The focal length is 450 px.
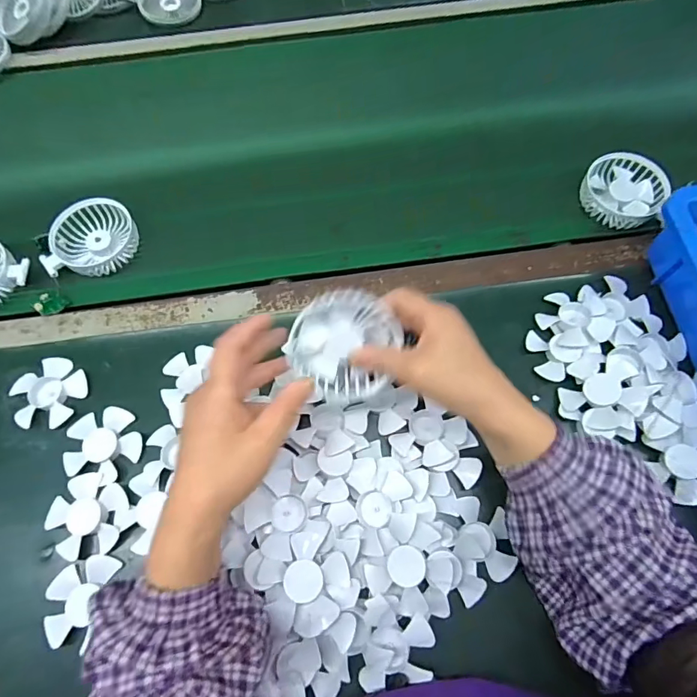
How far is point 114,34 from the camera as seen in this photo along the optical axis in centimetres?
71.8

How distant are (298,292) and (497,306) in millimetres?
221

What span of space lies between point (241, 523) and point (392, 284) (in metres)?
0.290

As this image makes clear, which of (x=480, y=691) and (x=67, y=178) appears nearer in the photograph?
(x=480, y=691)

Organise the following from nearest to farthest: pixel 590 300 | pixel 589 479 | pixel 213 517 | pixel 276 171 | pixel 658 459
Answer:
pixel 213 517 < pixel 589 479 < pixel 658 459 < pixel 590 300 < pixel 276 171

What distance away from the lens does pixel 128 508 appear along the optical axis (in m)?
0.419

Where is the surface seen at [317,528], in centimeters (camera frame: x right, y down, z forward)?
(-2.7, 15.9, 40.0)

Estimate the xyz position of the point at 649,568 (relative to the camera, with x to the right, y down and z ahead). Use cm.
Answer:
(21.0, 15.3, 31.4)

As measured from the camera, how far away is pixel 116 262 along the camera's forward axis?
52.6 centimetres

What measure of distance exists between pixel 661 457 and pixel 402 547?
0.265 meters

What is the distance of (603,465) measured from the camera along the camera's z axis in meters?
0.330

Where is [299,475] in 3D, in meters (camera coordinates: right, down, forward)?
(-0.045, 0.114, 0.407)

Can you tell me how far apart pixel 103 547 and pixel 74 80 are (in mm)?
693

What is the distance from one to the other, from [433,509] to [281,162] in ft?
2.418

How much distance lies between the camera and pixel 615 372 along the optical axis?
443mm

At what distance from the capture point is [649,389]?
0.428 metres

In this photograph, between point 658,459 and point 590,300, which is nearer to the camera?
point 658,459

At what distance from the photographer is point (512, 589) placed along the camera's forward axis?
402 millimetres

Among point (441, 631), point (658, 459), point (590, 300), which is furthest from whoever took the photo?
point (590, 300)

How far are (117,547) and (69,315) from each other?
0.257 m

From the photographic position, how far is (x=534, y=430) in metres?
0.335

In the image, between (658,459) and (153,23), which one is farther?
(153,23)

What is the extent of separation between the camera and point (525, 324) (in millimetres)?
488
